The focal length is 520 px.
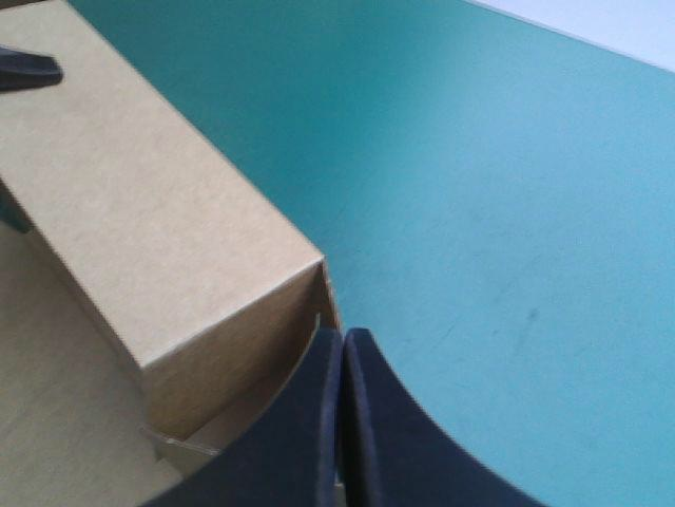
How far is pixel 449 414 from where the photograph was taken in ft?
1.317

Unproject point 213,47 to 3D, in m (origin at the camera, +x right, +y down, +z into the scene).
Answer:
(-0.141, -0.208, 0.600)

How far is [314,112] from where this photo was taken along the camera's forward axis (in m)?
0.555

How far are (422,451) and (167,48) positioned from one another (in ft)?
2.004

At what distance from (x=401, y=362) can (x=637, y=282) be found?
22.5cm

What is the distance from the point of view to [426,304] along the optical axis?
0.447 metres

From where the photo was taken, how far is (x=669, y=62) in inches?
23.68

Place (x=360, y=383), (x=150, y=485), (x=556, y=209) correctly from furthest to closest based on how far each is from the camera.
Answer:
(x=556, y=209) → (x=150, y=485) → (x=360, y=383)

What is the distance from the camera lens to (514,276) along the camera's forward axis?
18.23 inches

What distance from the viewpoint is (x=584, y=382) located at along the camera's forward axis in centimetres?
41.7

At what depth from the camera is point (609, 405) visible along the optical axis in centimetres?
40.9

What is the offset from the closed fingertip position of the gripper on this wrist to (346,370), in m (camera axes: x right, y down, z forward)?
(0.001, -0.005, -0.023)

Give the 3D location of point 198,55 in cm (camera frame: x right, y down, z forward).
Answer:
(-15.6, -19.6, 59.3)

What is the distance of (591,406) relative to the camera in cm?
40.8

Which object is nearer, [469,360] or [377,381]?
[377,381]

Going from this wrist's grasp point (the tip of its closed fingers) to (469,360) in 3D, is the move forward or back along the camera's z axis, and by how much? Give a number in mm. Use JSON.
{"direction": "forward", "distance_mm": 301}

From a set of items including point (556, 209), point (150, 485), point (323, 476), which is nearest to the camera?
point (323, 476)

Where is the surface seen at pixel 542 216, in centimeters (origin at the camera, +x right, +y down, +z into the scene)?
(19.5, -1.2, 49.5)

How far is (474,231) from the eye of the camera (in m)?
0.485

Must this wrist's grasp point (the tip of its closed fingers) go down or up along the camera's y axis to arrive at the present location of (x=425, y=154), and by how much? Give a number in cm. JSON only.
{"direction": "up", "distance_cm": 10.7}

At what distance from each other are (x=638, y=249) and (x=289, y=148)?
1.122 ft

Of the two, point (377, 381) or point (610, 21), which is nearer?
point (377, 381)

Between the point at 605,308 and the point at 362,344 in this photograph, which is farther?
the point at 605,308

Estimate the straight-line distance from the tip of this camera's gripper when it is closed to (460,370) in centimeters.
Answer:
32.3

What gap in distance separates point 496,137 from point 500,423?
28.4 centimetres

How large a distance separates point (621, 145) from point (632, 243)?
4.62 inches

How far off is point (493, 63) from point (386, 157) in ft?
0.612
